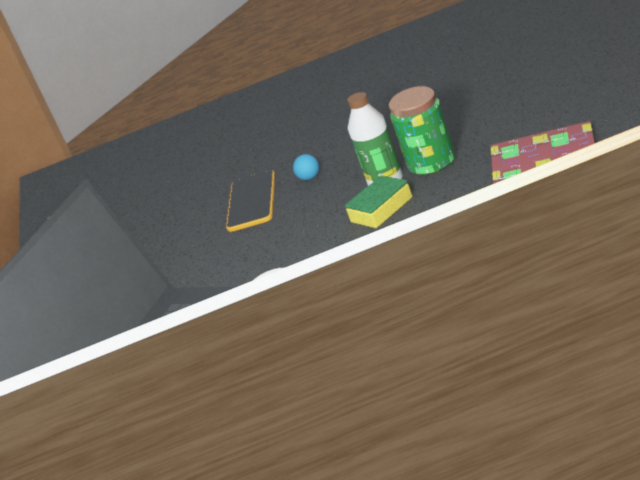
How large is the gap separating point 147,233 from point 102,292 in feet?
1.06

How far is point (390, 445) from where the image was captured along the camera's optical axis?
1.18 m

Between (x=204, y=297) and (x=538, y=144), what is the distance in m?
0.56

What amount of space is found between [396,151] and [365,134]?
15.1 cm

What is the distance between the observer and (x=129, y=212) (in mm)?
2229

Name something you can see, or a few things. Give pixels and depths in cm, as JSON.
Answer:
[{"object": "jar", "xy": [421, 130], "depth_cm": 195.1}, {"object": "phone", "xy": [251, 201], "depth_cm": 209.8}]

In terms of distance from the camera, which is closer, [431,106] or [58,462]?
[58,462]

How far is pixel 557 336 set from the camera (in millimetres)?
1162

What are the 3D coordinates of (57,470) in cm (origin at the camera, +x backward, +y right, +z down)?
(-111.9, -23.1, 20.3)

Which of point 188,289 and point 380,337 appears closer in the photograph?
point 380,337

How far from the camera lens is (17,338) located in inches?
66.89

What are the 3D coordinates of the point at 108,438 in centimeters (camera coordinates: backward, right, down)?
(-111.4, -18.6, 17.4)

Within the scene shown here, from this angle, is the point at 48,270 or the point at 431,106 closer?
the point at 48,270

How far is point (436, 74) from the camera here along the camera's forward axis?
2291mm

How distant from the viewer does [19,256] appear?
174.0cm

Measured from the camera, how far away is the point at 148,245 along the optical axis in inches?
82.85

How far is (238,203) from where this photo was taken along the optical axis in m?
2.11

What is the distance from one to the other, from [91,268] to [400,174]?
1.688 feet
